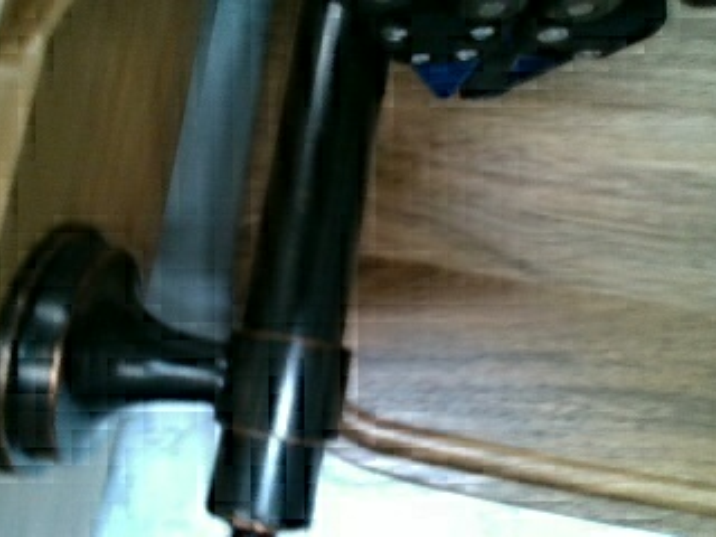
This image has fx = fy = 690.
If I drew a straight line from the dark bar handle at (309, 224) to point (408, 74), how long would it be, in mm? 107
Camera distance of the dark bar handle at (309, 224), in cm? 12.7
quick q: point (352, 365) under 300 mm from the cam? yes
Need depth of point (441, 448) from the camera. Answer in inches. 8.0
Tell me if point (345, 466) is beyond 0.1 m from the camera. yes
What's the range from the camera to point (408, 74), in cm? 21.7
